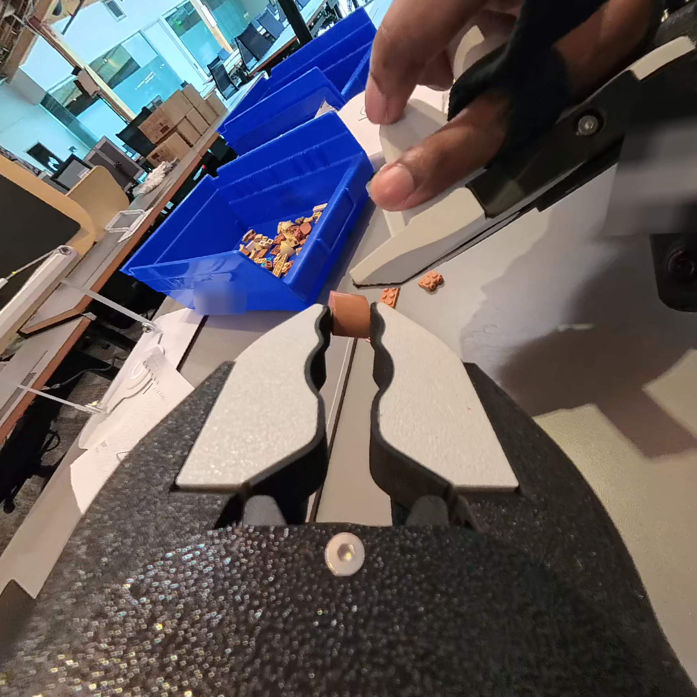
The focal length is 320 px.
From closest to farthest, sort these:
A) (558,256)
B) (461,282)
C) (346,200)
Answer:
(558,256)
(461,282)
(346,200)

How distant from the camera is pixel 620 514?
0.146 metres

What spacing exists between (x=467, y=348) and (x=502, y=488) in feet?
0.570

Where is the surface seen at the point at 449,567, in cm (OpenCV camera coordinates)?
(1.5, 3.2, 4.9)

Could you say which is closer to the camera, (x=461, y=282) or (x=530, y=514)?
(x=530, y=514)

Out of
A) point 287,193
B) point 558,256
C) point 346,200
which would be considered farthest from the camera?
point 287,193

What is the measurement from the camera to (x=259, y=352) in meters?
0.098

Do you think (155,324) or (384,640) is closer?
(384,640)

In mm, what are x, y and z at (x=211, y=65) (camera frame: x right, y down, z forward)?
(-1985, -4119, 4504)

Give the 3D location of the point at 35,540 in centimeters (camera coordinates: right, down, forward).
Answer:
(-36.7, 22.4, 39.2)

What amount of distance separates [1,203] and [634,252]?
654 millimetres

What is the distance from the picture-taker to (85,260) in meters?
1.846

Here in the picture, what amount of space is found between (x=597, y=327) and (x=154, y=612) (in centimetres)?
23.0

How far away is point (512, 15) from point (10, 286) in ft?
1.814

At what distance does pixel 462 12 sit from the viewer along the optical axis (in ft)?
0.279

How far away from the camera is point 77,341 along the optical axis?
146.2cm

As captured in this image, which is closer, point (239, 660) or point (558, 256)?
point (239, 660)

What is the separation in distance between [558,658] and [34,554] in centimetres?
54.2

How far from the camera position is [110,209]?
5.465 feet

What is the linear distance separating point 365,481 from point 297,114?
1.971 ft

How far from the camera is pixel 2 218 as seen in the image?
395mm

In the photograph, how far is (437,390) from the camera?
85 millimetres

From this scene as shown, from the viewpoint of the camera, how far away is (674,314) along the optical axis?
0.172 meters
